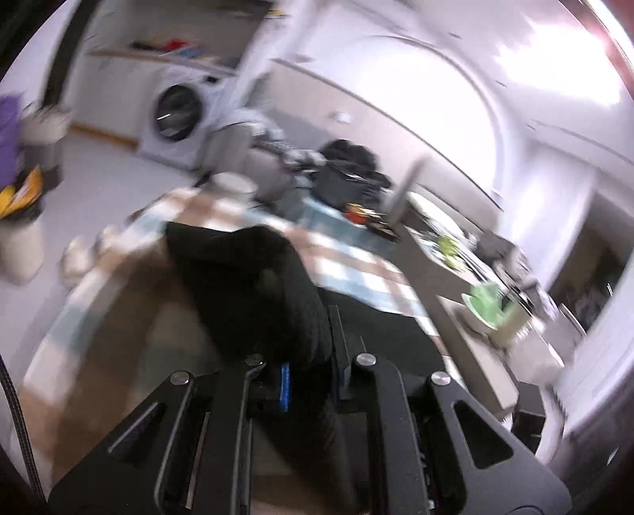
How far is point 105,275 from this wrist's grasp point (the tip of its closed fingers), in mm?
360

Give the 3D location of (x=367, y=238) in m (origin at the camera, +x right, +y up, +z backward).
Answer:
(0.357, 0.061, -1.461)

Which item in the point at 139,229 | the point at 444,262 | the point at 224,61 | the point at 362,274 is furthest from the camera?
the point at 224,61

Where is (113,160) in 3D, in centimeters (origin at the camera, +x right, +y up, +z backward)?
(-179.6, 80.7, -157.9)

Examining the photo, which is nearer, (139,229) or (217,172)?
(139,229)

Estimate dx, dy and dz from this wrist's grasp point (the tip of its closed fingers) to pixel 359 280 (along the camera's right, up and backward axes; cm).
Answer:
(13.8, -5.3, -53.3)

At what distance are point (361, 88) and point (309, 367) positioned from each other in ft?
10.703

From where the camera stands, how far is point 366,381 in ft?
0.229

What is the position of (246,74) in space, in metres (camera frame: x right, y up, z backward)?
(-0.576, 1.598, -1.759)

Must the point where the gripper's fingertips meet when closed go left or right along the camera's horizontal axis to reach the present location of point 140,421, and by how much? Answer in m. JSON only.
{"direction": "left", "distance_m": 0.046}

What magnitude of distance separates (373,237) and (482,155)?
3.487m

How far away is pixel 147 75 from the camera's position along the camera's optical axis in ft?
5.232

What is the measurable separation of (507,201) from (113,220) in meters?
5.806

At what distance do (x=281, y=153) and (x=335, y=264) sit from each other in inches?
64.51

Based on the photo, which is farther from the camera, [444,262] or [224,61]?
[224,61]

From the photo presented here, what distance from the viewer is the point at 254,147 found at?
2.034 m

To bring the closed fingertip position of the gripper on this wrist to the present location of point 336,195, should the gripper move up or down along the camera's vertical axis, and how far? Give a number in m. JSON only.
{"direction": "up", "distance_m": 0.367}

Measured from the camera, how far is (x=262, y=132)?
197.4cm

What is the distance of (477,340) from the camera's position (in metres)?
0.514

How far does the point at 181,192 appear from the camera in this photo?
620mm

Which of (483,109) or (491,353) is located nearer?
(491,353)

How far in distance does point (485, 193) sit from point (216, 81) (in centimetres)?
444.9

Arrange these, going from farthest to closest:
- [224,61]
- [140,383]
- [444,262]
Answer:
[224,61] > [444,262] > [140,383]

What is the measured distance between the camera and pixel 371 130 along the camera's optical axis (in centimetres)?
284.1

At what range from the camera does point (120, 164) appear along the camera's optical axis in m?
1.594

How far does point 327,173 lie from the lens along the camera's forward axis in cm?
146.7

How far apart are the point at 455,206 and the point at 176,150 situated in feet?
13.231
